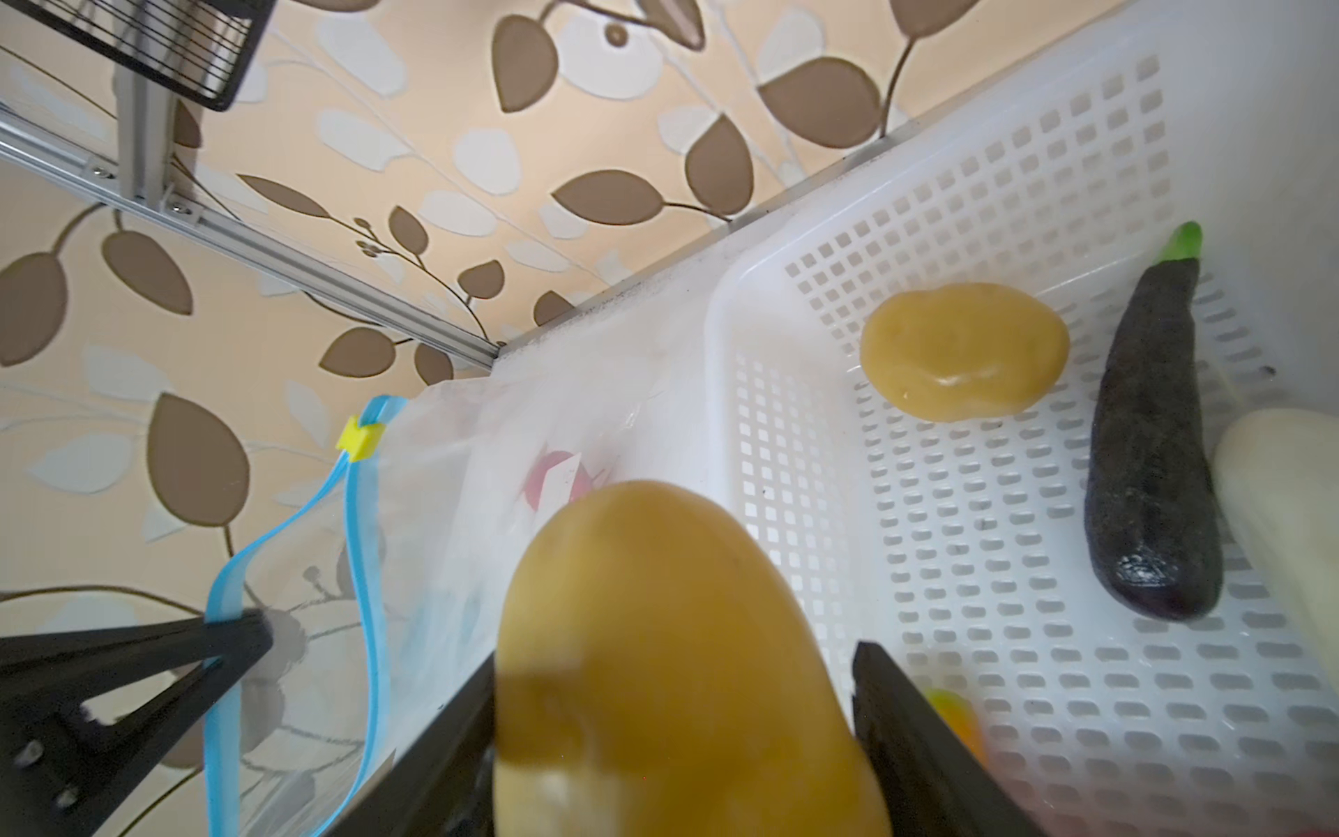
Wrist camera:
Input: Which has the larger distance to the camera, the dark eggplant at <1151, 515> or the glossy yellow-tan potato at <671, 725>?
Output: dark eggplant
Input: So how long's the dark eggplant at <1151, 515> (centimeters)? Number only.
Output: 13.5
